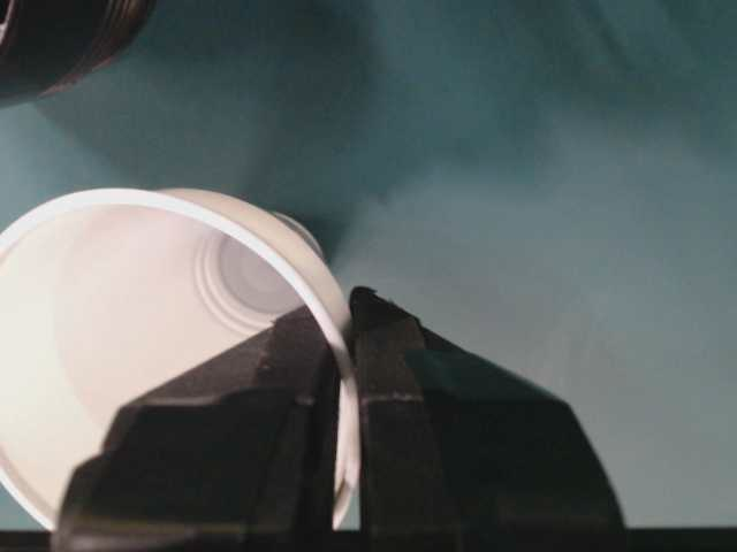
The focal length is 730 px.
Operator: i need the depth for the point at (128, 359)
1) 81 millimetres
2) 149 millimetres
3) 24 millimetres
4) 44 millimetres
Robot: 2) 149 millimetres
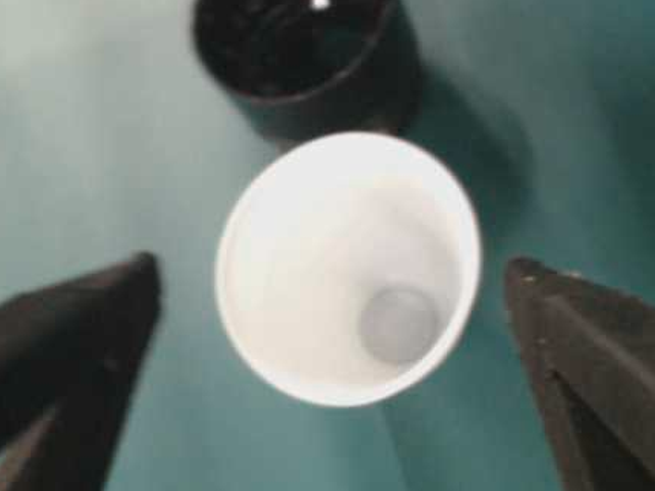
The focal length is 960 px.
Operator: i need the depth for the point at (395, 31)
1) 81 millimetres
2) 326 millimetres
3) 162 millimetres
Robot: 2) 326 millimetres
